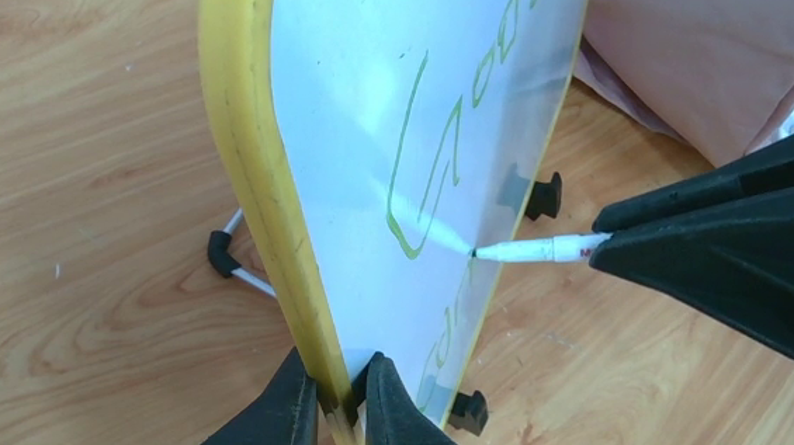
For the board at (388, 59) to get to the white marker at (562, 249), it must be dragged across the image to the right.
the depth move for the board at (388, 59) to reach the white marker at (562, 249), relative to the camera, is farther
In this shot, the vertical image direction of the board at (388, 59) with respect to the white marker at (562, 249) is up.
